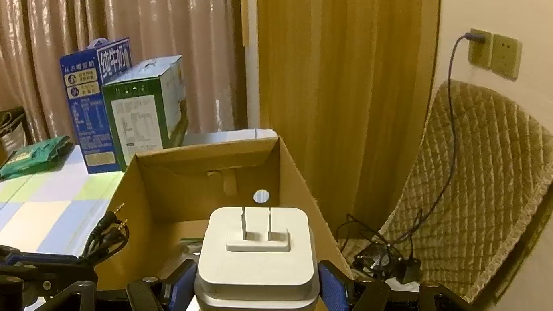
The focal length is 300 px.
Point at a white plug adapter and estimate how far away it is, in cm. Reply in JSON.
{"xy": [258, 257], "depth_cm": 12.3}
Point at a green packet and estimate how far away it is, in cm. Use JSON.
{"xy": [35, 155], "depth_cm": 61.9}
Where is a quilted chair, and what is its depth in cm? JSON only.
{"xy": [479, 189], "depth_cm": 49.8}
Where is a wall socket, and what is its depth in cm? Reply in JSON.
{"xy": [481, 47], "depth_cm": 48.2}
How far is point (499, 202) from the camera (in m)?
0.43
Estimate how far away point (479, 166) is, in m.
0.50
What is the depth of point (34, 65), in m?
1.26
